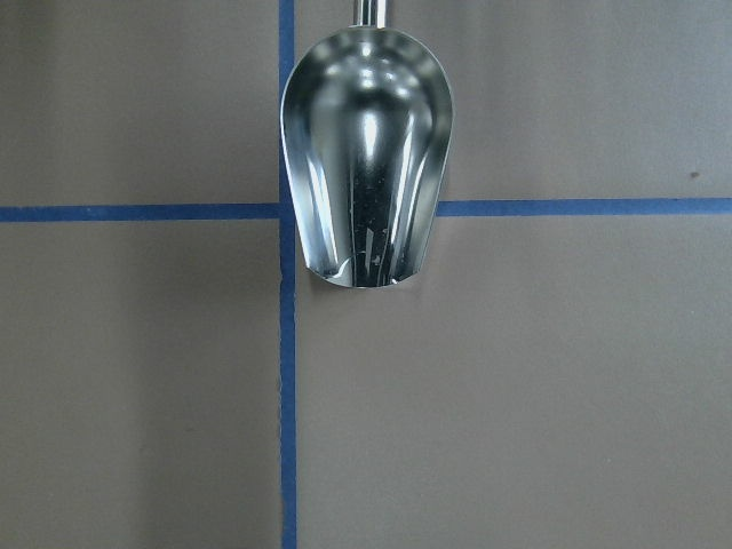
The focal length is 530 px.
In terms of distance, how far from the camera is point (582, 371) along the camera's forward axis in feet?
1.098

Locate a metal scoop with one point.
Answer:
(366, 159)

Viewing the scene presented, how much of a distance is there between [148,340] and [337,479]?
14.9cm

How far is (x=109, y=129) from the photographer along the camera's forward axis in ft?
1.106

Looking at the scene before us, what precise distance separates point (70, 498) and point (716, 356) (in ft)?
1.379

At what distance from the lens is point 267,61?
337mm

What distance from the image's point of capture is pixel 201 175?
0.337 m

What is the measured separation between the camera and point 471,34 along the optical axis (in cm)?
33.6

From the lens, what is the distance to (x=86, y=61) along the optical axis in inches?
13.29

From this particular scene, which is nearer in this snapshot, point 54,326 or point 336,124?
point 336,124

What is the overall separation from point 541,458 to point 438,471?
2.59 inches

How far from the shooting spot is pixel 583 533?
0.334 m

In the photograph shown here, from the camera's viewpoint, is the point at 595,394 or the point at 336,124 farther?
the point at 595,394

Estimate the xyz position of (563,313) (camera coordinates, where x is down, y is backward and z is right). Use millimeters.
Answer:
(26, -335, 124)

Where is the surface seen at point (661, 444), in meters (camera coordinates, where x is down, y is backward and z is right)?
(0.109, -0.334, 0.186)

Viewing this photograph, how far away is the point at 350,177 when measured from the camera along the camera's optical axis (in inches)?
12.06

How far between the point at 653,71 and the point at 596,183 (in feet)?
0.264

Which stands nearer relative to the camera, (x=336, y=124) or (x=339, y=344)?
(x=336, y=124)
